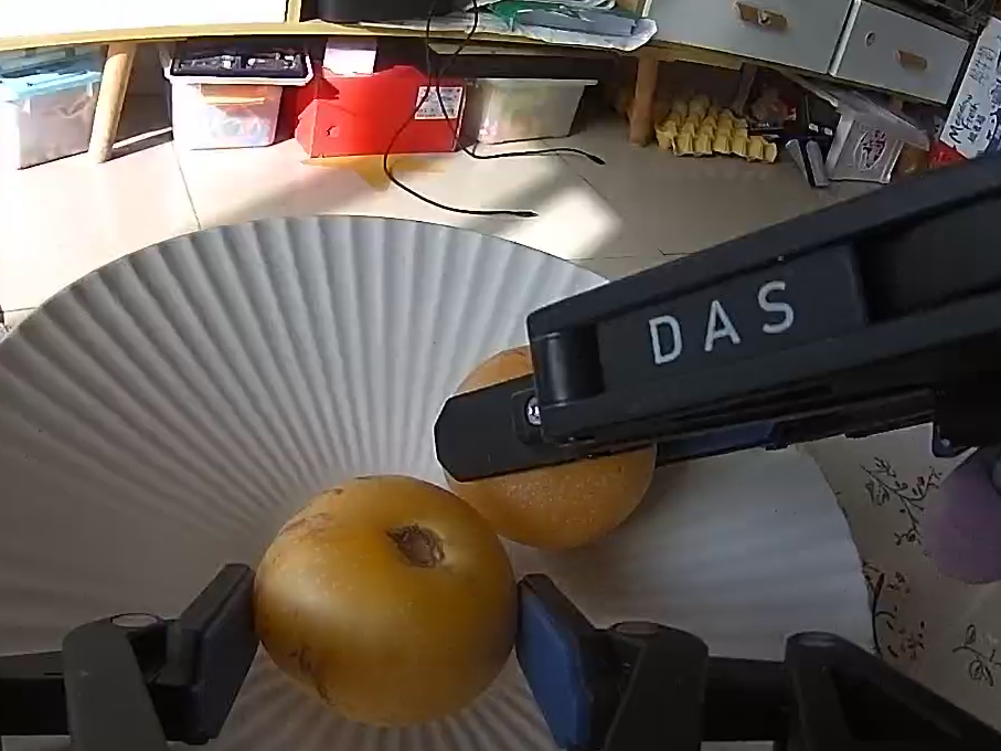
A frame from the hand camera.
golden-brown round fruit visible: True.
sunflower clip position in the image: No sunflower clip in this image.
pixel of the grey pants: No grey pants in view.
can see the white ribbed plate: True.
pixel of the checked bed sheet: Not in view.
